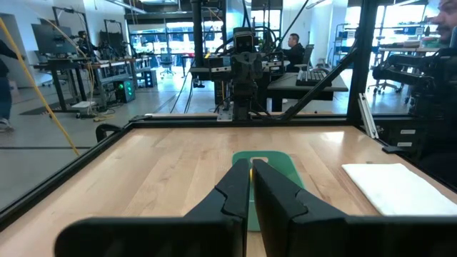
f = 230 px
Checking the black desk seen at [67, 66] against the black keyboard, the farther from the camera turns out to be the black desk.
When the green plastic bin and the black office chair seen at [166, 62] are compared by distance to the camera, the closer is the green plastic bin.
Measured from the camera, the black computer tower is 4.138 m away.
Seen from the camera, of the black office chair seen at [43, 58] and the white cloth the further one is the black office chair.
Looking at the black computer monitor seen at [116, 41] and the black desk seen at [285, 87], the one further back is the black computer monitor.
